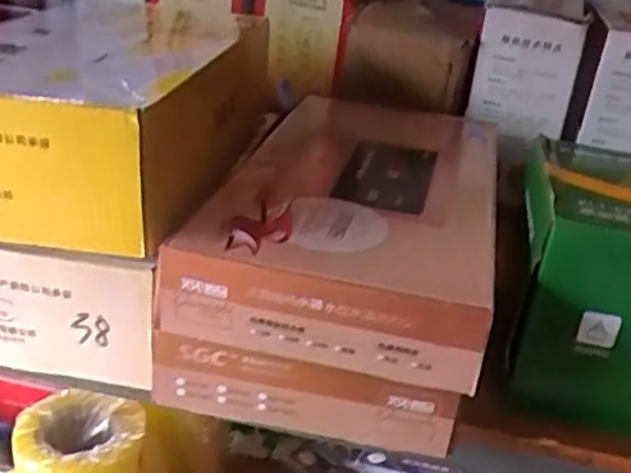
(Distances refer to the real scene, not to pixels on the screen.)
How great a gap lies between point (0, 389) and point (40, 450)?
38.8 centimetres

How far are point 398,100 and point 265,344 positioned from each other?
39.1cm

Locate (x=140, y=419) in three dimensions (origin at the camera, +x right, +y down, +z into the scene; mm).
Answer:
(-191, 200, 812)

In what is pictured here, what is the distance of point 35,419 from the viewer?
81.5cm

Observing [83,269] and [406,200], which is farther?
[406,200]

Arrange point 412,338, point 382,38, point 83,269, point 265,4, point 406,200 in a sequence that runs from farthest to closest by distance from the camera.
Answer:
point 265,4
point 382,38
point 406,200
point 83,269
point 412,338

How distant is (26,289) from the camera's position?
17.02 inches

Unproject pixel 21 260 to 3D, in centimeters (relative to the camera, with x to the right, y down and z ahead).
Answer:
(-16.6, 1.3, 42.5)

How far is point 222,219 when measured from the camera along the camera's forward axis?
0.435 meters

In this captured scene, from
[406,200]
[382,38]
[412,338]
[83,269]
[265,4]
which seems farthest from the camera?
[265,4]

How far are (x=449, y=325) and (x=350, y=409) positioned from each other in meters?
0.092

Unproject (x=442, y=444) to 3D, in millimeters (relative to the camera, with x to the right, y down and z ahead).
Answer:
(74, 122, 427)

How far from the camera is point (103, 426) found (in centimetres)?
82.6

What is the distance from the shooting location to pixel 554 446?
45.1 cm

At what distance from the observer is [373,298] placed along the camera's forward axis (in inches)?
14.82

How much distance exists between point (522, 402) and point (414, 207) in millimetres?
147

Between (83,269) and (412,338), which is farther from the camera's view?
(83,269)

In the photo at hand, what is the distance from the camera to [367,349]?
393mm

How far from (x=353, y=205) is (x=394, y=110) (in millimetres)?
293

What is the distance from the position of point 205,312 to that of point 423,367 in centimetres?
12.4

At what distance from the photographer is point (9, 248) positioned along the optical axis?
0.422m

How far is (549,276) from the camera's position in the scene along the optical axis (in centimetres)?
42.7
